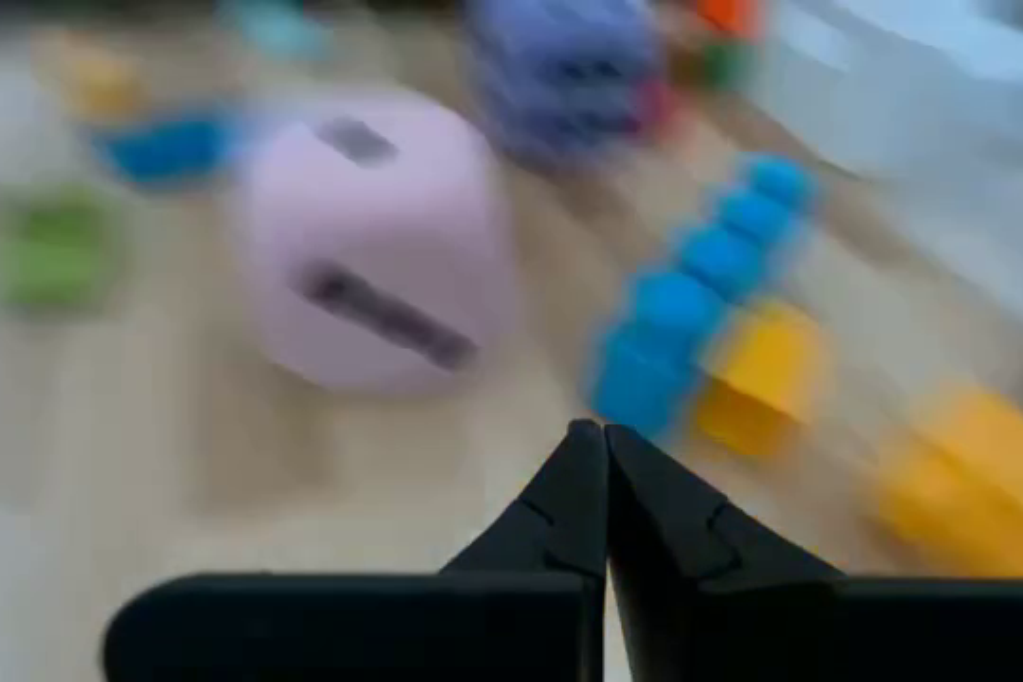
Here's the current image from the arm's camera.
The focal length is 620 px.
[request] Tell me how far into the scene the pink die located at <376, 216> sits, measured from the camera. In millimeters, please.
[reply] 178 millimeters
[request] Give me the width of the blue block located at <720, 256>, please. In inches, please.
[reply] 1.2 inches
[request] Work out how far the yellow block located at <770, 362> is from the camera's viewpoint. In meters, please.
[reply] 0.215 meters
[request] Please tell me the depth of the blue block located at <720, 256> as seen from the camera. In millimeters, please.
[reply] 214 millimeters
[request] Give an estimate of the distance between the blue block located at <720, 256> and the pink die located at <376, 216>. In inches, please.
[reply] 4.6 inches
